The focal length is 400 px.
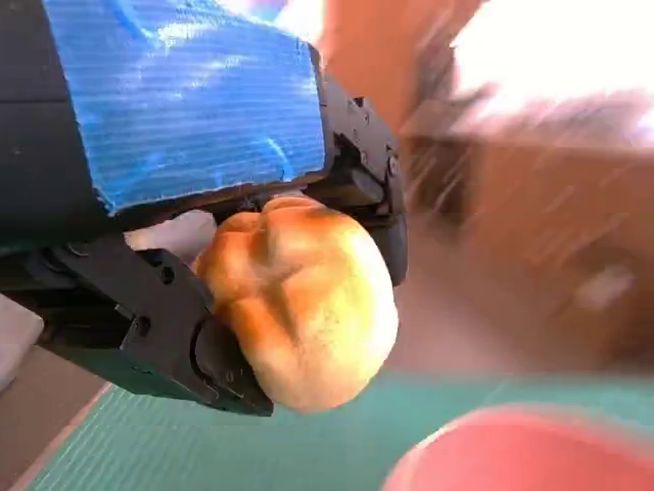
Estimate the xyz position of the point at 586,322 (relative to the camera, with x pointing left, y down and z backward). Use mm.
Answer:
(-1137, 325, -1734)

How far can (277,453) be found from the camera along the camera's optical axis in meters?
0.338

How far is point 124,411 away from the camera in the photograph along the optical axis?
1.251 ft

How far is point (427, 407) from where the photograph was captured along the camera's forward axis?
1.277 ft

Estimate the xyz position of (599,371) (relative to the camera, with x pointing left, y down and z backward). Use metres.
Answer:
(-1.050, 0.474, -1.522)

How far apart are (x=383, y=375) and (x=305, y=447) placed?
125 millimetres

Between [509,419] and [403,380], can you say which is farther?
[403,380]

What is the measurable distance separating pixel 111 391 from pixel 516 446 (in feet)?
1.234

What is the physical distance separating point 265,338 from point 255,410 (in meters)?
0.023

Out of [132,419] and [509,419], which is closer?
[509,419]

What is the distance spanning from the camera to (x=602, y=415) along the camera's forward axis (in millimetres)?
379

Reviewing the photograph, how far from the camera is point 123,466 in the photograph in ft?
1.062

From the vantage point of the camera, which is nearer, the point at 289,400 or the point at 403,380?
the point at 289,400

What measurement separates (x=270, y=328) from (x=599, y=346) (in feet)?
6.445

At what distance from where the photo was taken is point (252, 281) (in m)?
0.123

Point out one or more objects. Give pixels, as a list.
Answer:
- roll [301,301]

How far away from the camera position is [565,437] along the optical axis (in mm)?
238

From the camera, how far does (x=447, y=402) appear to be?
397 mm
